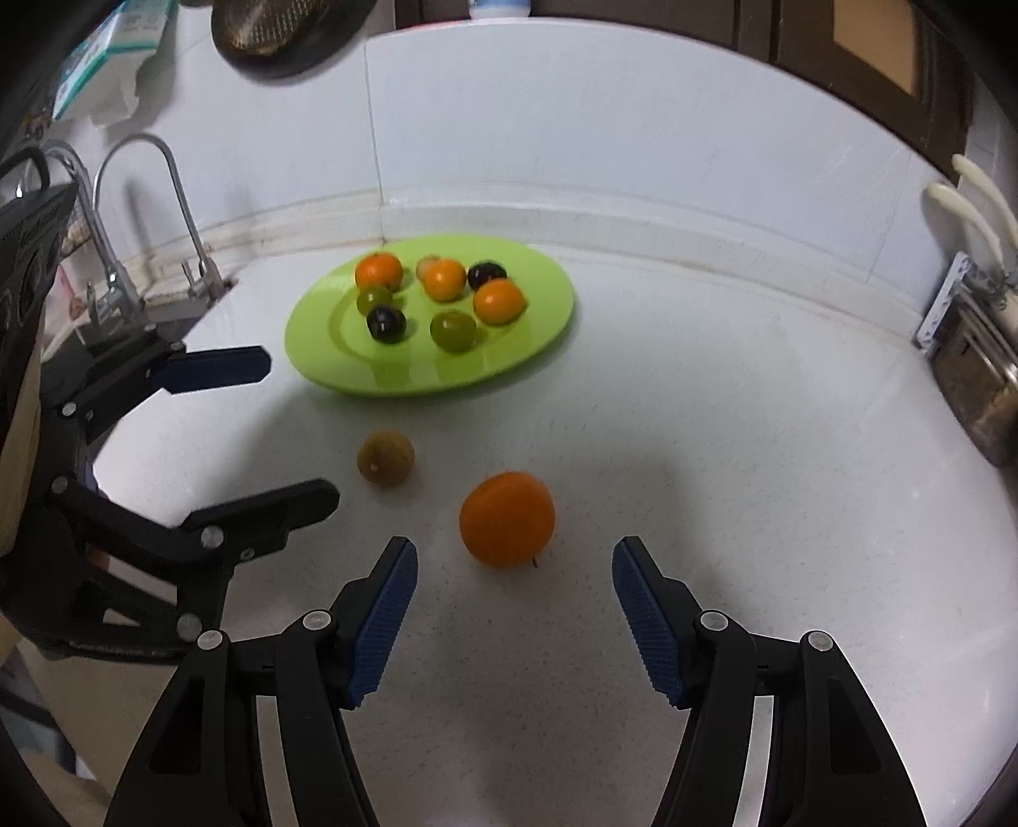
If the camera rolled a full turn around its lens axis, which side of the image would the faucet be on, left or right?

Left

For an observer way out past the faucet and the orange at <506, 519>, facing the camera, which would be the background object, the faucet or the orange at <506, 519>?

The orange

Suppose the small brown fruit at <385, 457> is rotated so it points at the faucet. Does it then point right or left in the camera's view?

Left

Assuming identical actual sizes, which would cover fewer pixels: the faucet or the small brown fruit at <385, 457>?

The faucet

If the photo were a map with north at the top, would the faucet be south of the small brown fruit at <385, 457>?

No

